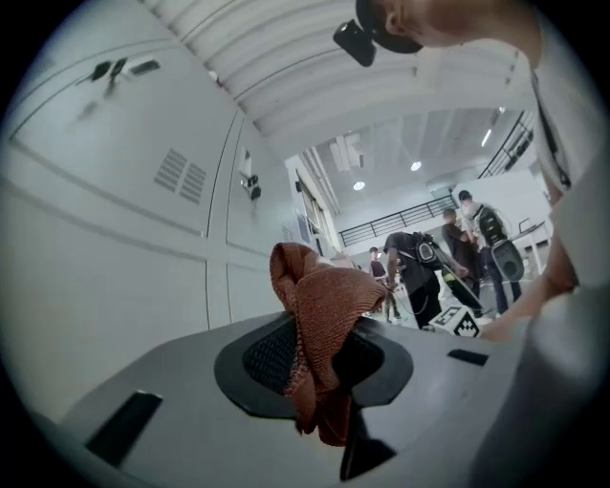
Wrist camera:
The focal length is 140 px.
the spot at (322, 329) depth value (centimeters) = 8.1
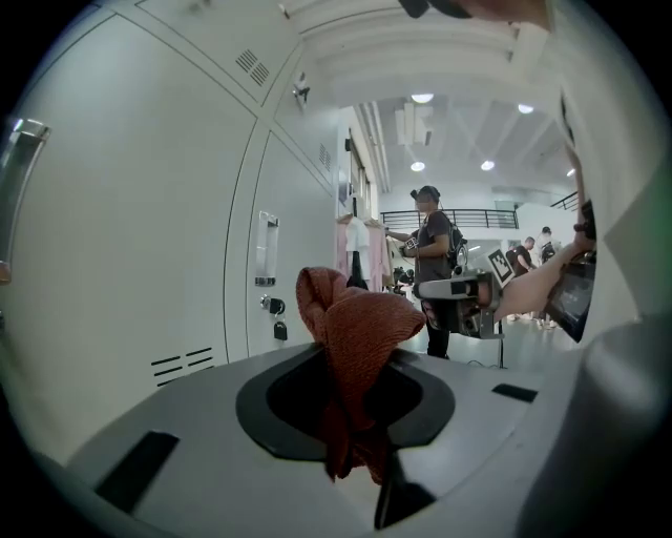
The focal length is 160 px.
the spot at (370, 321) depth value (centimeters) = 8.9
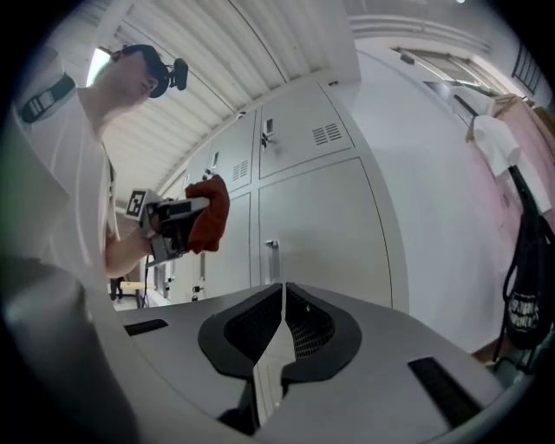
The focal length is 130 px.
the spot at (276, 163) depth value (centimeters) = 33.4
